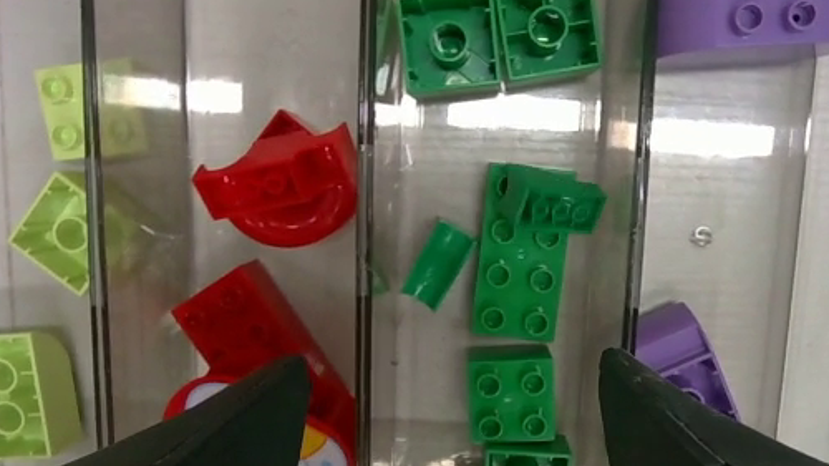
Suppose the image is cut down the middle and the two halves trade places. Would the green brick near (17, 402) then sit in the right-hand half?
yes
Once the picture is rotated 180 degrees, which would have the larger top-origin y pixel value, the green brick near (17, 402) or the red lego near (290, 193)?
the red lego
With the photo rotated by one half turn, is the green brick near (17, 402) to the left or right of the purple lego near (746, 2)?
right
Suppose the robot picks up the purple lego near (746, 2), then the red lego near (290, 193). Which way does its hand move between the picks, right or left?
left
